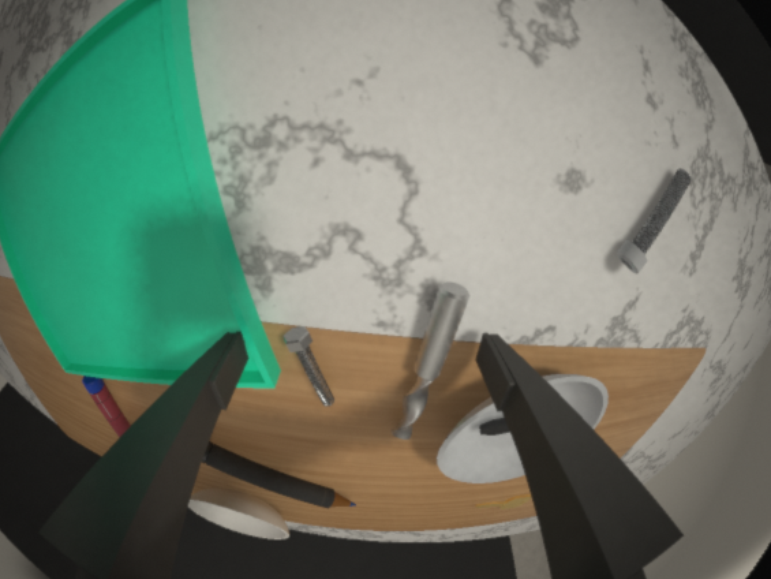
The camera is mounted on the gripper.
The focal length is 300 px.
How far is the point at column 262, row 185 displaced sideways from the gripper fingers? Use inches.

Left: 1.2 inches

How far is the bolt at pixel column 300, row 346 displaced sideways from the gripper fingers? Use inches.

Left: 0.8 inches

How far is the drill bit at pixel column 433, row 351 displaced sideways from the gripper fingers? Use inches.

Right: 1.0 inches

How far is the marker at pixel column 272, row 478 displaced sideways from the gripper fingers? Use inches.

Left: 2.3 inches

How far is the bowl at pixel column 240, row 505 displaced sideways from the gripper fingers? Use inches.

Left: 3.8 inches

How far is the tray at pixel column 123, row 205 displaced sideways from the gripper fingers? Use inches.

Left: 3.5 inches

